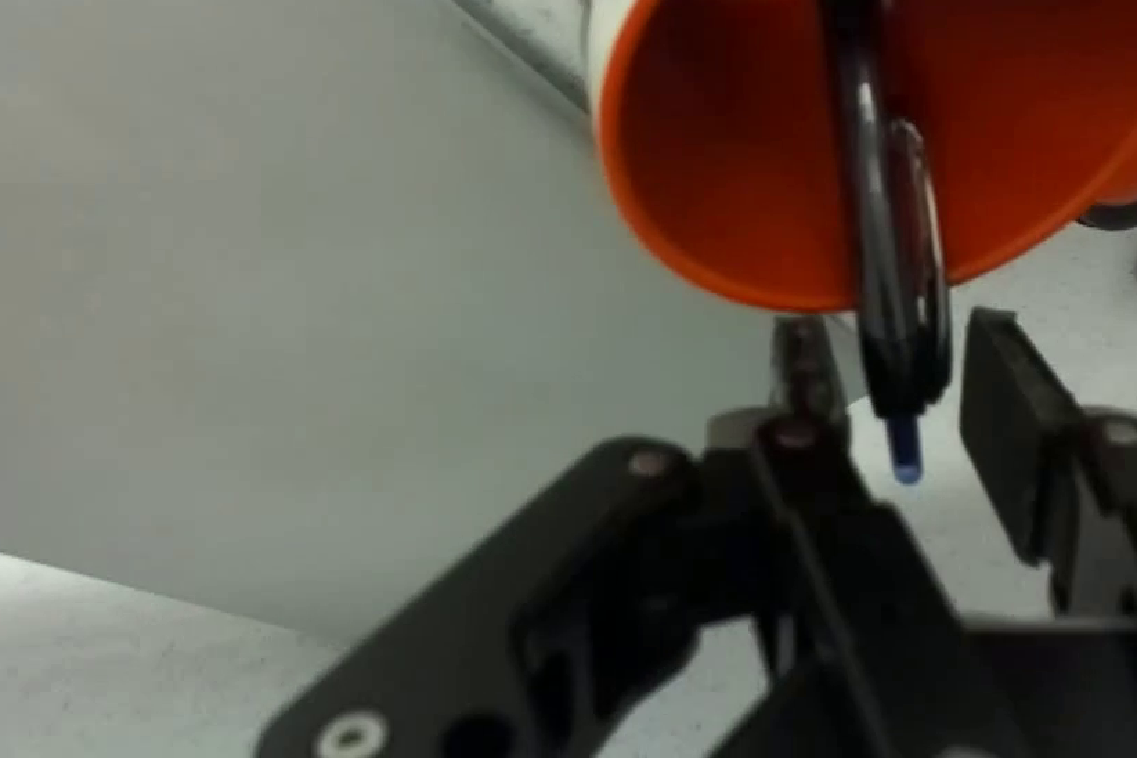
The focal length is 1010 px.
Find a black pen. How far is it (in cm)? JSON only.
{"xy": [888, 262], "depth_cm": 15.4}
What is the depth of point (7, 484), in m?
0.290
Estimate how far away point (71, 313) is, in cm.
24.6
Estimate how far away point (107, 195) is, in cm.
22.3
